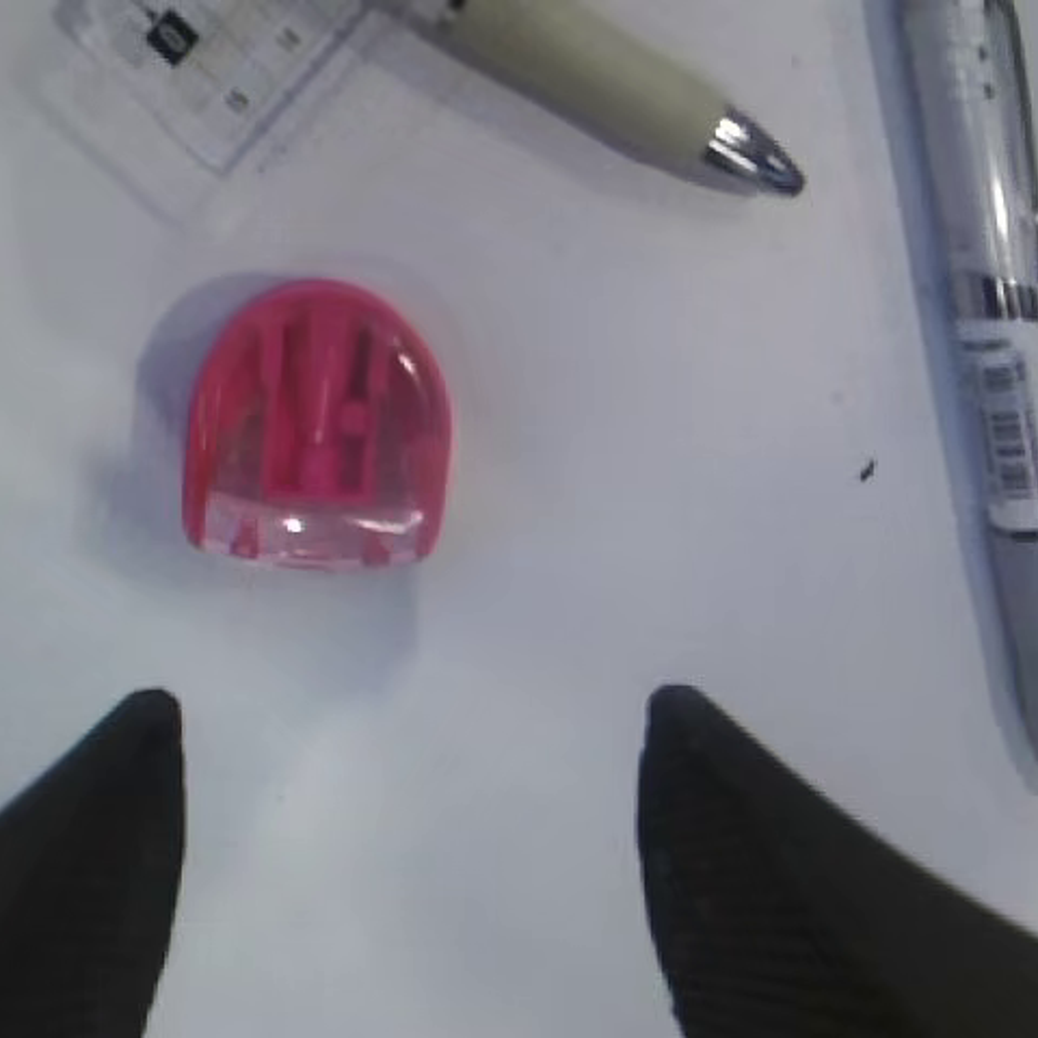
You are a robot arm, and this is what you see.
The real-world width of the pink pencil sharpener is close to 4 cm.
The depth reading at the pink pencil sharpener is 14 cm.
